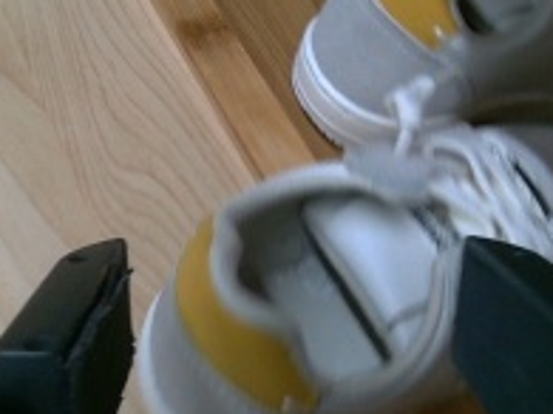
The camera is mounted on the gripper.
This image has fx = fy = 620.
Operator: Compare the point at (x=75, y=350) with the point at (x=146, y=290): which one is closer to the camera?
[A] the point at (x=75, y=350)
[B] the point at (x=146, y=290)
Robot: [A]
Operator: I'd like to know the distance between the point at (x=146, y=290) and the point at (x=38, y=92).
[A] 0.09 m
[B] 0.17 m
Robot: [A]
Operator: From this vantage point, how far off is the point at (x=38, y=92)?
[A] 1.03 m
[B] 0.37 m
[C] 0.22 m
[D] 0.62 m
Robot: [C]
